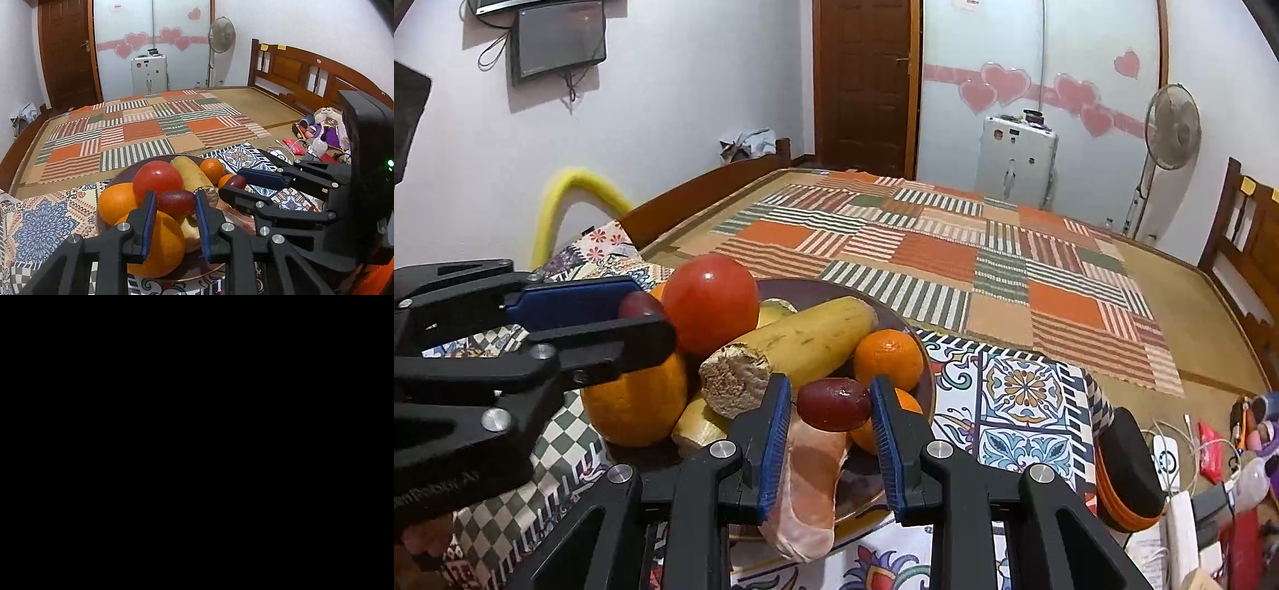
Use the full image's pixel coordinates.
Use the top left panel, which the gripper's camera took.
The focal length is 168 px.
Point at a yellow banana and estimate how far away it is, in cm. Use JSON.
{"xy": [190, 175], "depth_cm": 18.0}
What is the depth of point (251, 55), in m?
1.33
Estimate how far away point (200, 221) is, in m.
0.09
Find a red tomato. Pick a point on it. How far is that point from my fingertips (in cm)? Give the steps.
Where the fingertips would meet: pixel (177, 196), depth ~ 13.1 cm
Red tomato: pixel (157, 180), depth ~ 14.3 cm
Ahead = object depth - fingertip depth = 14.3 - 13.1 = 1.2 cm
Right of the fingertips ~ -1.6 cm
Down from the fingertips ~ -1.1 cm
Straight-line distance = sqrt(ahead**2 + right**2 + down**2) = sqrt(1.2**2 + (-1.6)**2 + (-1.1)**2) = 2.3 cm
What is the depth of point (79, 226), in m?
0.19
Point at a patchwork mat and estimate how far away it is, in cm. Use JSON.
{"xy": [136, 132], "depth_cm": 75.9}
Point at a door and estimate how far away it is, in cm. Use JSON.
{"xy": [67, 50], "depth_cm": 170.1}
